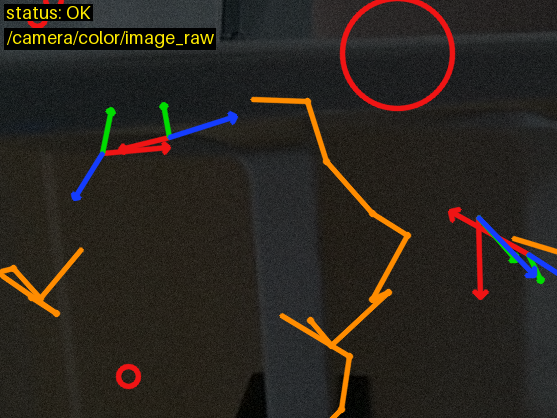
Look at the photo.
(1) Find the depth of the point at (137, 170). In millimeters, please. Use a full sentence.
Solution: The point at (137, 170) lies at roughly 184 mm from the camera.
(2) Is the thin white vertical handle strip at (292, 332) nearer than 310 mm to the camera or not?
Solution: yes
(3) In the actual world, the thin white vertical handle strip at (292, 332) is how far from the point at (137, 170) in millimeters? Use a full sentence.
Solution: The actual distance between the thin white vertical handle strip at (292, 332) and the point at (137, 170) is close to 75 mm.
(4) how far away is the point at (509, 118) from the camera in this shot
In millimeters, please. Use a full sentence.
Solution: The estimated depth of the point at (509, 118) from the camera is 142 mm.
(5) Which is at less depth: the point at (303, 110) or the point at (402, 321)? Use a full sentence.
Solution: Of the point at (303, 110) and the point at (402, 321), the lower depth value goes to the point at (303, 110).
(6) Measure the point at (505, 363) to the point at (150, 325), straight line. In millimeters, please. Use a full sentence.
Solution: The point at (505, 363) and the point at (150, 325) are 95 mm apart.
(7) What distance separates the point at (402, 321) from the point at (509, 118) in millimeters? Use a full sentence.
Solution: From the point at (402, 321) to the point at (509, 118) it is 74 mm.
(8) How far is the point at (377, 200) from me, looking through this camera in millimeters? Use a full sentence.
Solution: From where the picture was taken, the point at (377, 200) is about 189 mm away.
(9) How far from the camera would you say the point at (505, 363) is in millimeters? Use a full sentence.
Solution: Measured from the camera, the point at (505, 363) is 176 mm away.
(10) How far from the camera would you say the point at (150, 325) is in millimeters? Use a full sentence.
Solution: Measured from the camera, the point at (150, 325) is 196 mm away.
